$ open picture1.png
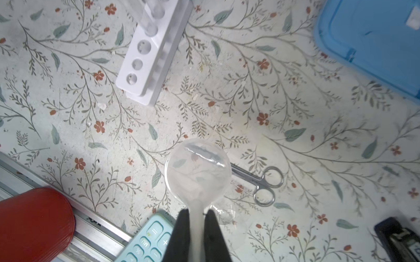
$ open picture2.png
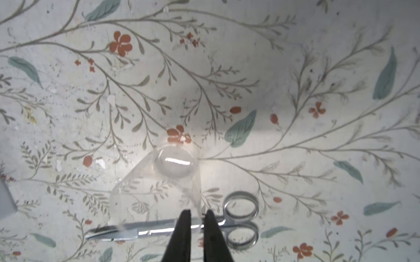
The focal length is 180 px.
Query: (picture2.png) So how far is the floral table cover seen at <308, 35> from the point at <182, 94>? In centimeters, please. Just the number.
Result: 9.6
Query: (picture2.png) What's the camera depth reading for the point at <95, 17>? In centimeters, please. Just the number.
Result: 10.9
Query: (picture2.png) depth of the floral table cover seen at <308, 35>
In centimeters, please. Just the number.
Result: 12.2
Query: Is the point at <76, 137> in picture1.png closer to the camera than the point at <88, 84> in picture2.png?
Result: nope
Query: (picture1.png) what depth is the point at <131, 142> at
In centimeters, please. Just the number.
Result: 26.4
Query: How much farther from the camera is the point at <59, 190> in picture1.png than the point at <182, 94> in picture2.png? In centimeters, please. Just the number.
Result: 13.8
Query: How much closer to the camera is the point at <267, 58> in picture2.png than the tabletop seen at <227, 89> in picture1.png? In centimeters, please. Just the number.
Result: 13.6
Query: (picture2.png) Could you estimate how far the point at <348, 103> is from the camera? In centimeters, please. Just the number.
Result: 14.0
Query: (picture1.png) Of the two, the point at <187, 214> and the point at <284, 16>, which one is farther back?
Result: point at <284, 16>
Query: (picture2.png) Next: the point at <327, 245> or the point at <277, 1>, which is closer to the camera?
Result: point at <277, 1>
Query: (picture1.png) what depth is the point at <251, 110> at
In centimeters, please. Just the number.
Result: 26.5
